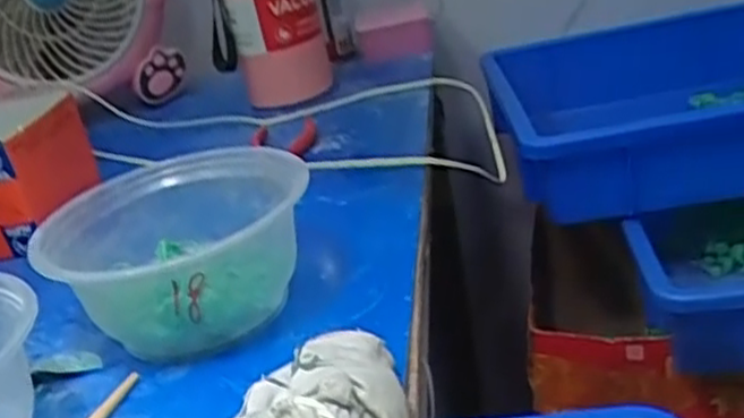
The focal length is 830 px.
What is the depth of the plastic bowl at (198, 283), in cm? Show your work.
Edges: (27, 260), (310, 170)
True size ≈ 14.9 cm
Apparent size = sqrt((310 - 27)^2 + (260 - 170)^2) = 297 px
Distance from the camera = focal length * true size / apparent size = 830 * 14.9 / 297 = 41.6 cm
